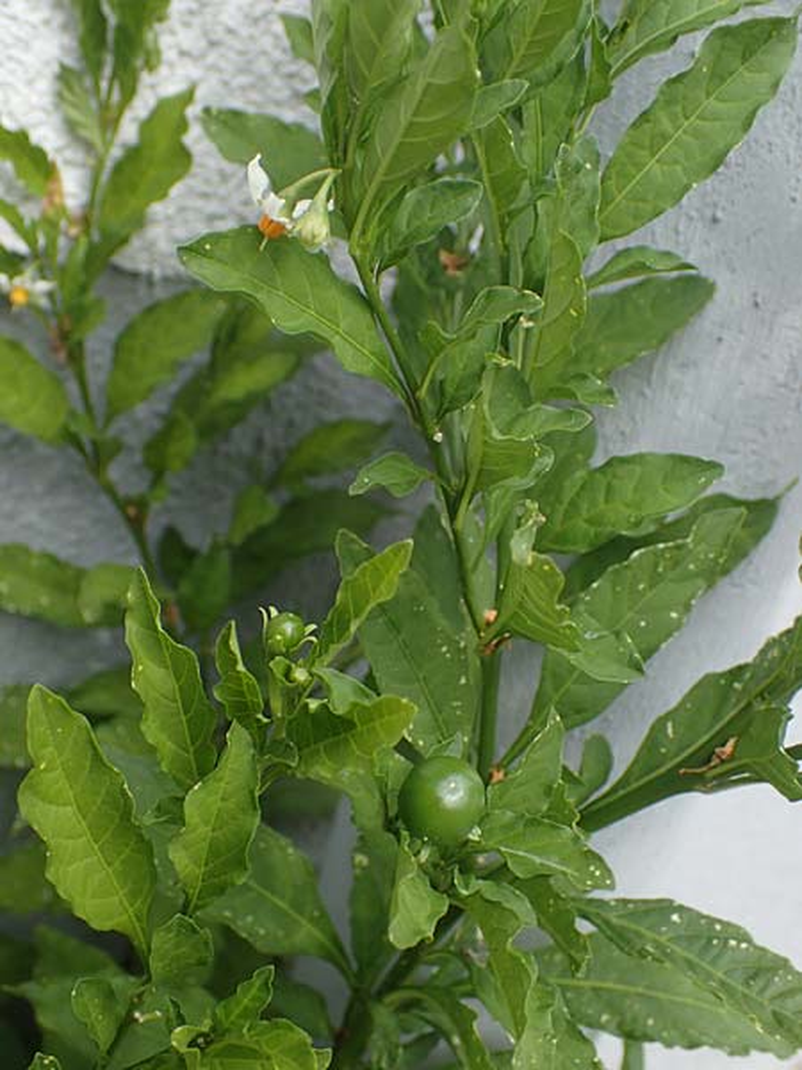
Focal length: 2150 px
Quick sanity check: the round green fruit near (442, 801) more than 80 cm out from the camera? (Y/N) N.
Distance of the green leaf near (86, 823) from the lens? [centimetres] ~36.0 cm.
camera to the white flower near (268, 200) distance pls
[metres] ~0.360 m.
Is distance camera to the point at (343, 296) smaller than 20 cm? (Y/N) N.
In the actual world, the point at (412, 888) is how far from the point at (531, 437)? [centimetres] ~7.7 cm.
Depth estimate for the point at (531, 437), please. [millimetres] ~357 mm.
